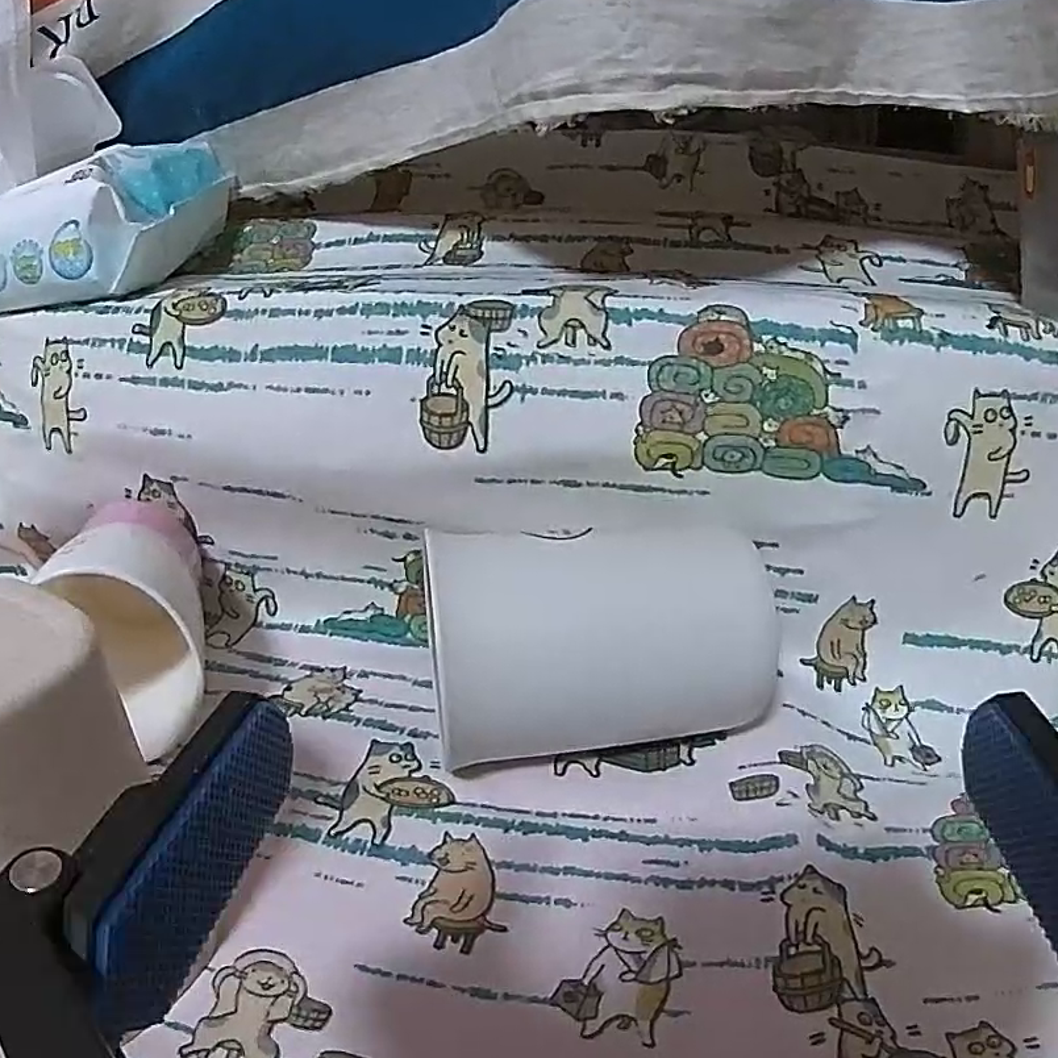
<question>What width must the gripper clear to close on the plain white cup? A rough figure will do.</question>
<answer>8 cm</answer>
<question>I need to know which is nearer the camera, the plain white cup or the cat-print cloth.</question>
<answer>the cat-print cloth</answer>
